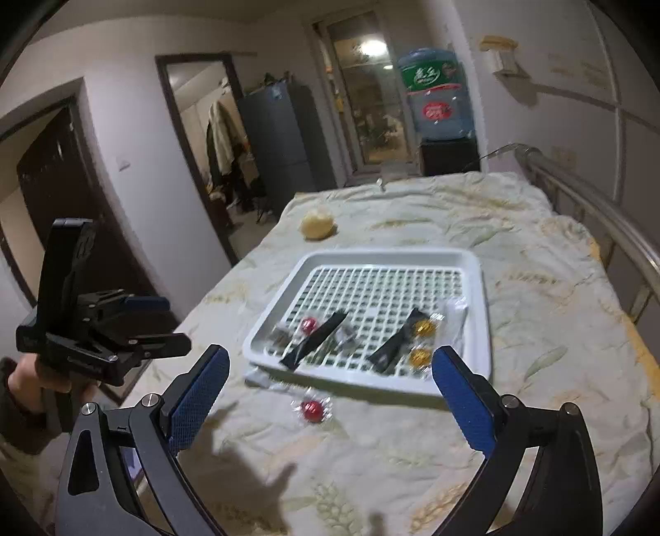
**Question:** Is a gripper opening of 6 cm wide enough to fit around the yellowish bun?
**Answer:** no

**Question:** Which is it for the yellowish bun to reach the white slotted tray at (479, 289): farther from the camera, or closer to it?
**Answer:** closer

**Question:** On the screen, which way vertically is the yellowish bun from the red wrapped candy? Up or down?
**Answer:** up

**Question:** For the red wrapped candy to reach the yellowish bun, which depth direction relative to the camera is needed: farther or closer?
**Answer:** farther

